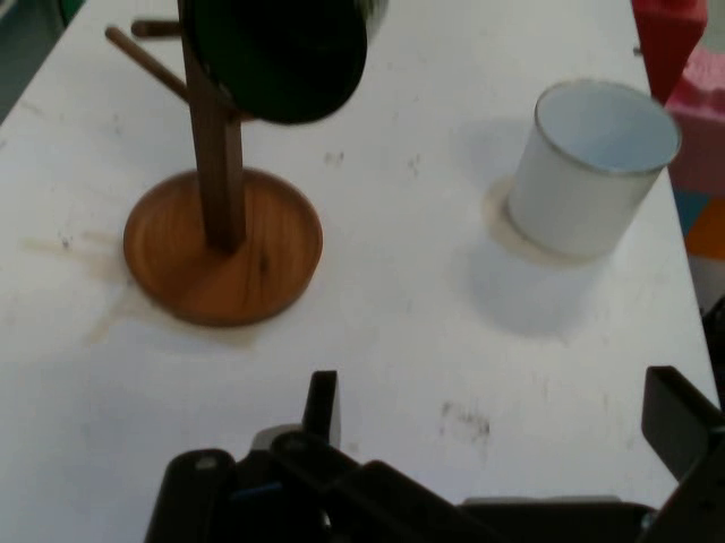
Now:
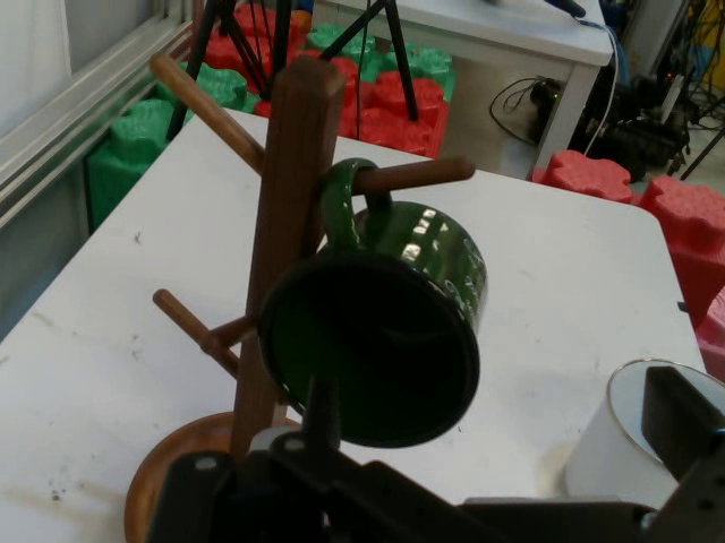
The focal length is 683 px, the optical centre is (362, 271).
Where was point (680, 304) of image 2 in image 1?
[635, 49]
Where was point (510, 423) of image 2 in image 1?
[461, 165]
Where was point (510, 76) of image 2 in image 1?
out of view
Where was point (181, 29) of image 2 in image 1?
out of view
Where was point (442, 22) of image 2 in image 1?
out of view
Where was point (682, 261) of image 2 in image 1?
[655, 22]
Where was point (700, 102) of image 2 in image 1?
out of view
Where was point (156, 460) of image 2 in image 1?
[145, 207]
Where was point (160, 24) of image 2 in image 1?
out of view
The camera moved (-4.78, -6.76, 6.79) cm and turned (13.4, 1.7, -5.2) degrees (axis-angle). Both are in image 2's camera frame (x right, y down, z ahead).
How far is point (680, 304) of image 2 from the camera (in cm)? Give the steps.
Same point in image 1: (635, 49)
Lens distortion: small
Without the rotation = (635, 49) rotated by (-13.4, -1.7, 5.2) degrees = (612, 240)
Disparity in x = 612 − 680 = -68 px
Pixels from centre = 612 − 362 = 250 px
Depth = (focal length × move right − pixels from centre × move ahead) / disparity = (683 × (-4.78) − 250 × 6.79) / (-68) = (-3264.74 − 1697.5) / (-68) = -4962.24 / (-68) = 73.0 cm
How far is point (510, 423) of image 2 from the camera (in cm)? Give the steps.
Same point in image 1: (461, 165)
Lens distortion: small
Without the rotation = (461, 165) rotated by (-13.4, -1.7, 5.2) degrees = (442, 334)
Disparity in y = 334 − 423 = -89 px
Pixels from centre = 334 − 271 = 63 px
Depth = (focal length × move down − pixels from centre × move ahead) / disparity = (683 × (-6.76) − 63 × 6.79) / (-89) = (-4617.08 − 427.77) / (-89) = -5044.85 / (-89) = 56.7 cm
